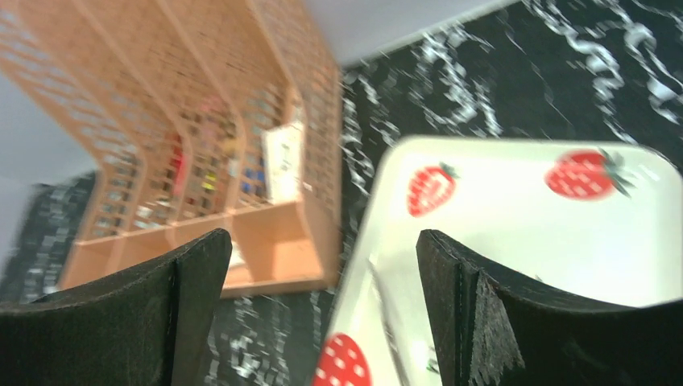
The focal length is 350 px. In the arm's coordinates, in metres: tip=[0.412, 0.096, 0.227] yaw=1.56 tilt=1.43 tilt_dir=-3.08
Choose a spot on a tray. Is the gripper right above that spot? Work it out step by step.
Tray: pixel (570, 219)
Spot straight below the gripper: (428, 321)
Gap right in the picture ≈ 0.135 m
Gap up in the picture ≈ 0.072 m
Picture right, in the arm's axes = (cos(yaw), sin(yaw)) = (cos(1.56), sin(1.56)) = (0.011, 1.000)
Picture up, in the arm's axes = (-sin(yaw), cos(yaw)) = (-1.000, 0.011)
Move = gap right · picture right + gap up · picture up = 0.135 · (0.011, 1.000) + 0.072 · (-1.000, 0.011) = (-0.071, 0.136) m
Goal = tip + move = (0.412, 0.096) + (-0.071, 0.136) = (0.341, 0.232) m
Length of the move = √((-0.071)² + 0.136²) = 0.153 m
Lined up (within 0.02 m)? 0.153 ≥ 0.02, so no
